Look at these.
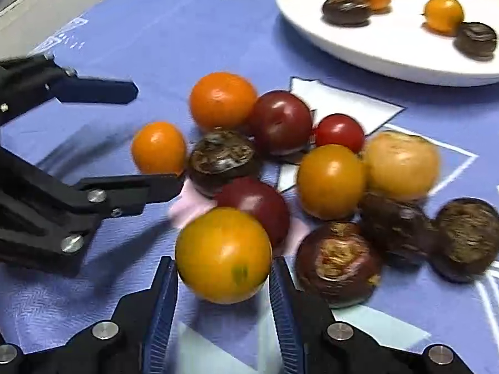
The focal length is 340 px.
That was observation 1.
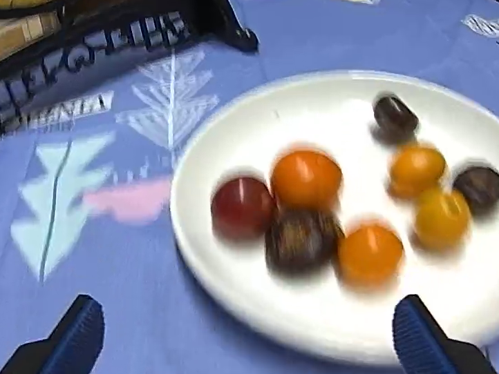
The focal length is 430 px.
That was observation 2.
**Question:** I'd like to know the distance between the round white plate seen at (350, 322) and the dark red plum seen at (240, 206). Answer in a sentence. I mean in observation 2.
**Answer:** I'd say 9.1 cm.

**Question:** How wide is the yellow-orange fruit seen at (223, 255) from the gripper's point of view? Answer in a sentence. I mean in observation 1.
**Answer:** My estimate is 3.4 cm.

